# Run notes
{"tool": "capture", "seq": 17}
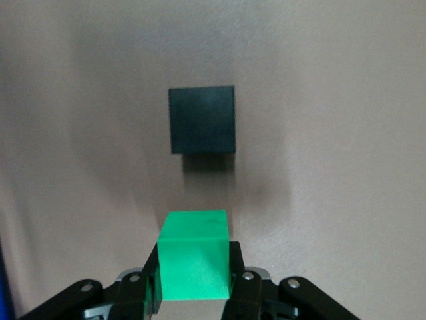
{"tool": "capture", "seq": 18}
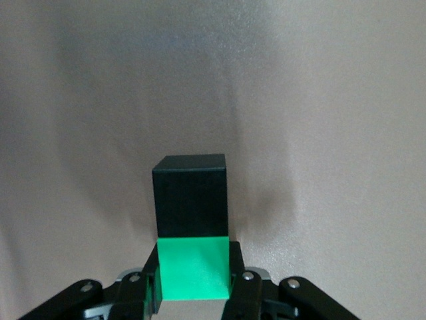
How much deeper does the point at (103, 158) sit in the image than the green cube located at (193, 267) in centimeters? 4.3
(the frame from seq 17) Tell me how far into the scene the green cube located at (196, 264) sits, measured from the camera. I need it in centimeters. 12.3
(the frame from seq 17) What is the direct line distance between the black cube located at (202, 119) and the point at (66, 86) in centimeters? 10.9
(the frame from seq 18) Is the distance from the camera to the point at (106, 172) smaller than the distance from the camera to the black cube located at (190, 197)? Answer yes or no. no
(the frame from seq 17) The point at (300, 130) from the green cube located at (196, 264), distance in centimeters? 10.5
